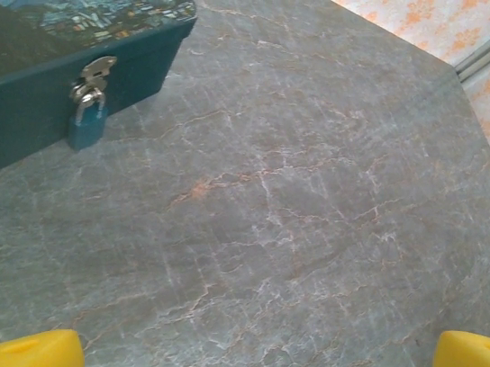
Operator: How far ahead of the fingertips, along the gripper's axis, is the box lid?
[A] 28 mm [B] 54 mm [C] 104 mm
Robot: C
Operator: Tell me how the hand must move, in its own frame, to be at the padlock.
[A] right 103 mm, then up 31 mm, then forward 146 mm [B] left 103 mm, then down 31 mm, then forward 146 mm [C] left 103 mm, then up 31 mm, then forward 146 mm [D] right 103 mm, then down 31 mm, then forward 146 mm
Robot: C
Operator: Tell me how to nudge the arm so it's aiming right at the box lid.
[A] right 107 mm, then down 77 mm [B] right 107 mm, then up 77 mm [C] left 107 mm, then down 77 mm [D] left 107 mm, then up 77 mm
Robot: D
